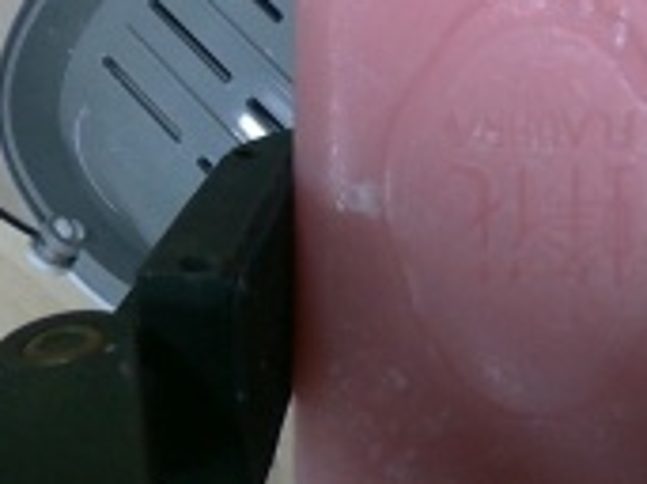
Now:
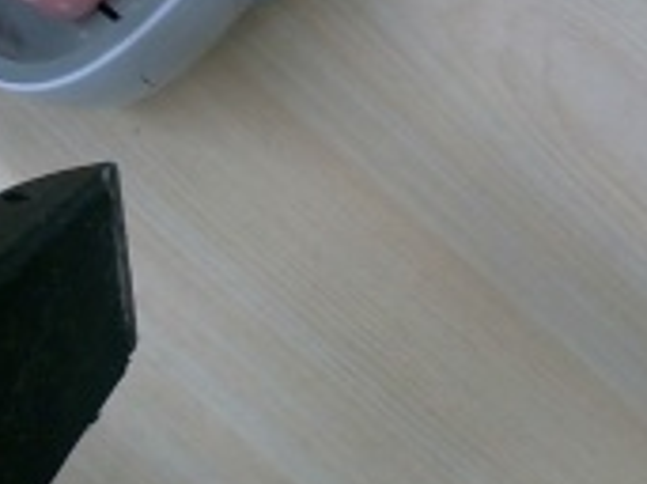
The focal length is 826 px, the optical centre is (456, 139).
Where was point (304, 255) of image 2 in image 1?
hidden
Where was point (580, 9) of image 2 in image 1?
out of view
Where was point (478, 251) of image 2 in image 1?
hidden
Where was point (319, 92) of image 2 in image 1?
hidden
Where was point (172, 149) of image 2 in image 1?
hidden
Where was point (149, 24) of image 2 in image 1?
hidden
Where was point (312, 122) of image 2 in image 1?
hidden
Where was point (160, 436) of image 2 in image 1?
out of view
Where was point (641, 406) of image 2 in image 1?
out of view
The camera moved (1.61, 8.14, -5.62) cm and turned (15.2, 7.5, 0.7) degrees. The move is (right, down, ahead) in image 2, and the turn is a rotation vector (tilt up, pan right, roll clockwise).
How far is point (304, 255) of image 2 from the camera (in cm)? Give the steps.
Match in image 1: hidden, so can't triangulate
Estimated depth ≈ 24.3 cm
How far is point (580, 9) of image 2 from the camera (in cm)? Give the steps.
Match in image 1: out of view, so can't triangulate
Estimated depth ≈ 25.9 cm
